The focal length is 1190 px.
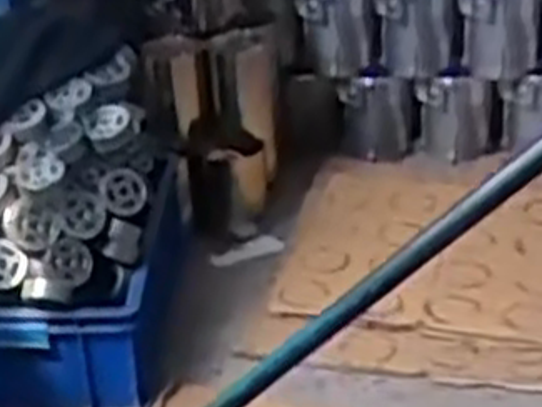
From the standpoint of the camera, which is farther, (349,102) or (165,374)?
(349,102)

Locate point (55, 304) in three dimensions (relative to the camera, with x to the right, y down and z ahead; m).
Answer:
(-0.226, 0.106, 1.234)

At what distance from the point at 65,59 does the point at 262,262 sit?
0.455m

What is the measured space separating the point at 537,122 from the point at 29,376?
0.991 meters

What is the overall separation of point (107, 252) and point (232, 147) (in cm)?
43.9

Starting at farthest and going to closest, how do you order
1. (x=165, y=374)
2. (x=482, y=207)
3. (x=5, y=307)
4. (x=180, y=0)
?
1. (x=180, y=0)
2. (x=165, y=374)
3. (x=5, y=307)
4. (x=482, y=207)

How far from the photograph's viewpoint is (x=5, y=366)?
1282 mm

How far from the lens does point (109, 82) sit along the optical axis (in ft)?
4.363

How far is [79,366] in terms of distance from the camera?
127.3cm

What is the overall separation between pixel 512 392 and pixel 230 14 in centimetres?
78.2

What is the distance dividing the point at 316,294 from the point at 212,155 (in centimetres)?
28.0

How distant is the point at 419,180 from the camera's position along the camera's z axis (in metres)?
1.729

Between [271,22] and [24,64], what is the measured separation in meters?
0.630

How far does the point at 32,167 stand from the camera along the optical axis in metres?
1.270

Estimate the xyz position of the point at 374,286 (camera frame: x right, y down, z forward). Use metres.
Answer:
(0.043, 0.034, 0.498)

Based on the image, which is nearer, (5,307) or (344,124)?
(5,307)

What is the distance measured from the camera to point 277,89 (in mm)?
1865

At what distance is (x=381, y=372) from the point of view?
1.355 metres

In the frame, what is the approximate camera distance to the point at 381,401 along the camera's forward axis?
1.326 meters

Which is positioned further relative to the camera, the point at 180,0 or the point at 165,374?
the point at 180,0

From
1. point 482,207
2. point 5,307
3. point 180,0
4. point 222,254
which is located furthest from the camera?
point 180,0

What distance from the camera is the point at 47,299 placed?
1234 millimetres

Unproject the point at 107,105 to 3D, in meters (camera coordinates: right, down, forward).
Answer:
(-0.180, -0.108, 1.302)
